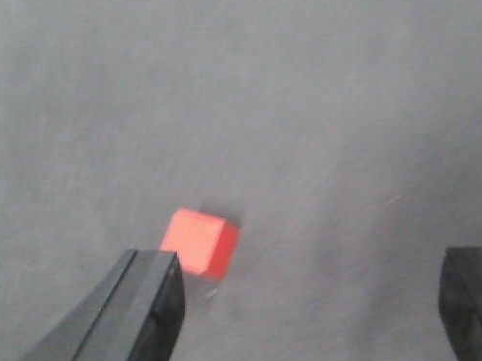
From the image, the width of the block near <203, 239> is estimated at 5 cm.
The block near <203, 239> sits 31 cm from the camera.
